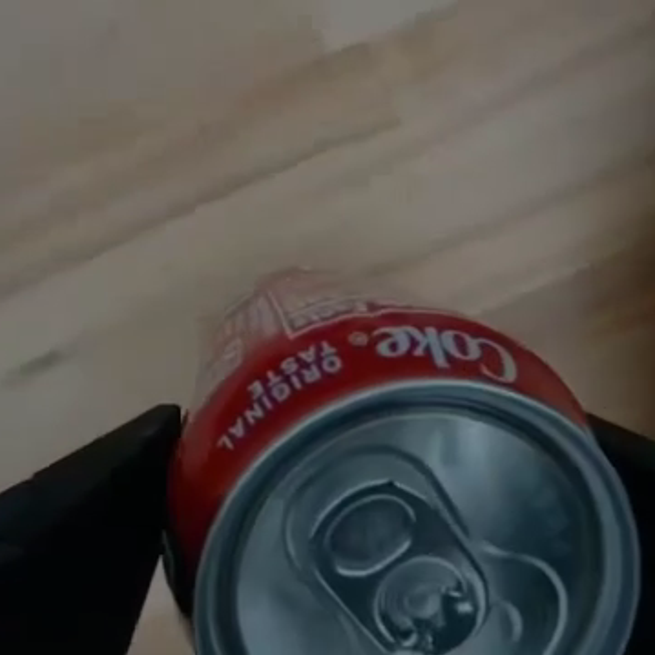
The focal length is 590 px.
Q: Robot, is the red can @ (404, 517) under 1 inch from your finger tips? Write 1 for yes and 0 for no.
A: 0
